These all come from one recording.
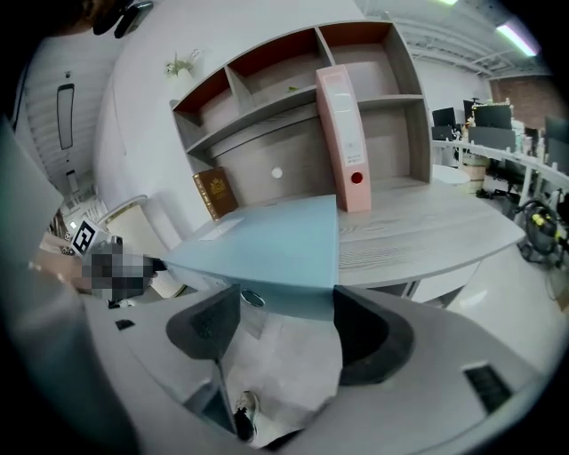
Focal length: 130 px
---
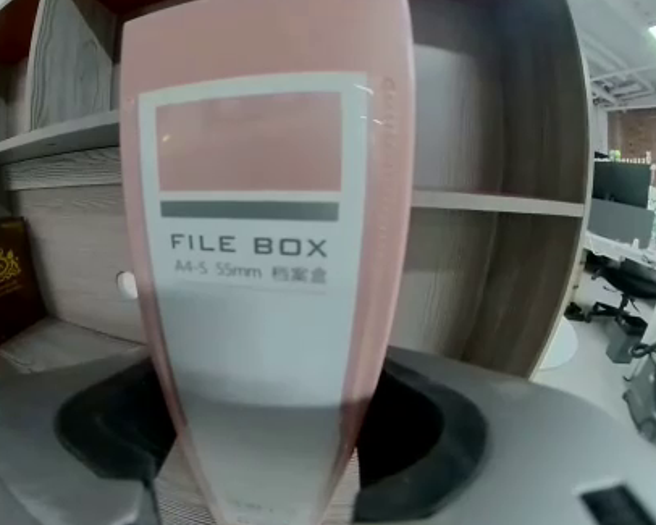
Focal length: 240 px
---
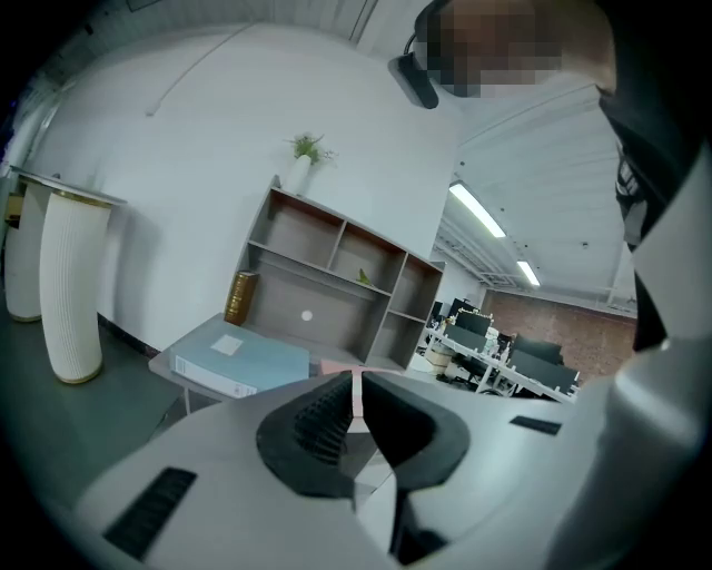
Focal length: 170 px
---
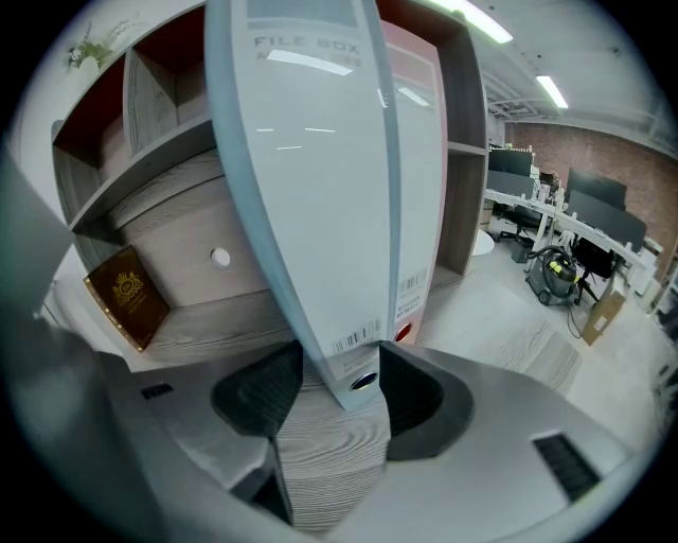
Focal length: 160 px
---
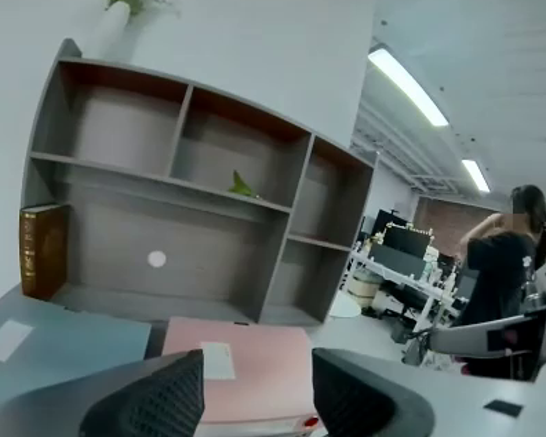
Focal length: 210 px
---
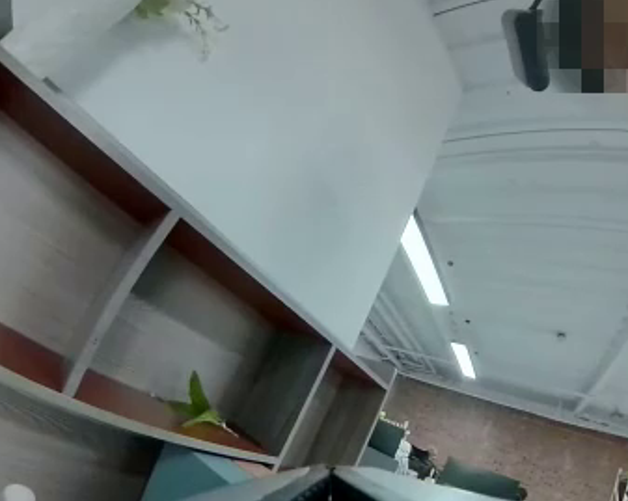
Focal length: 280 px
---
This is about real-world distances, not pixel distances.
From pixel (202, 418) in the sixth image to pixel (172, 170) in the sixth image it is 14.1 inches.
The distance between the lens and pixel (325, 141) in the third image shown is 26.1 inches.
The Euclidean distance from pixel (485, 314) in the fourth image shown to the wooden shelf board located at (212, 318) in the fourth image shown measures 22.8 inches.
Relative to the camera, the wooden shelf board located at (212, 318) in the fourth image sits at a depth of 12.0 inches.
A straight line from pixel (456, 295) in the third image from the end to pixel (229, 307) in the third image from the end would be 20.4 inches long.
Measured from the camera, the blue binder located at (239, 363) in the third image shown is 12.5 inches away.
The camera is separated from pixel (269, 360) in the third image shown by 15.3 inches.
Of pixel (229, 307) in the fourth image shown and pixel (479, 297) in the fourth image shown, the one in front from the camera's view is pixel (479, 297) in the fourth image shown.
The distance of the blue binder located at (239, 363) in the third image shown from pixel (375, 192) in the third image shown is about 34.7 inches.
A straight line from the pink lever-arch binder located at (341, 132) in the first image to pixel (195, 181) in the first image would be 21.5 inches long.
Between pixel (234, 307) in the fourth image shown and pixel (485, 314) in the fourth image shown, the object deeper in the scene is pixel (234, 307) in the fourth image shown.
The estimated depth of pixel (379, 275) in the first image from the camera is 5.7 inches.
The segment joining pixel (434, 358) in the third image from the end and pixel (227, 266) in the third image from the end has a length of 16.4 inches.
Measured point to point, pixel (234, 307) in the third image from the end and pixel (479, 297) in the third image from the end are 21.7 inches apart.
